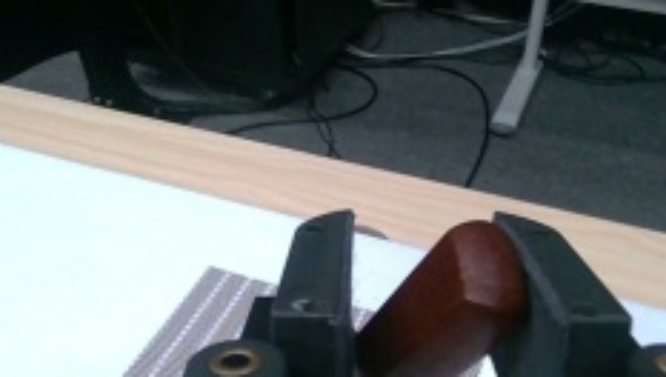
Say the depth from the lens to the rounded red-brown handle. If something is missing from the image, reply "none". Roughly 0.3ft from the viewpoint.
